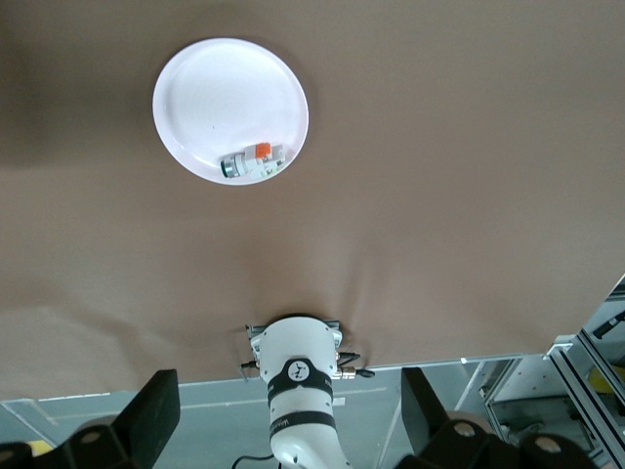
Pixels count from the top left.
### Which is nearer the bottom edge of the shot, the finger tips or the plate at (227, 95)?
the finger tips

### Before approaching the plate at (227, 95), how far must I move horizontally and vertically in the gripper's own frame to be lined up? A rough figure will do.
0.09 meters left / 0.19 meters up

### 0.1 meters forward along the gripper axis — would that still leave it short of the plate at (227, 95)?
yes

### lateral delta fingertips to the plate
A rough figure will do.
0.09 meters left

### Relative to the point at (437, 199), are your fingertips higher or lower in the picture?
lower

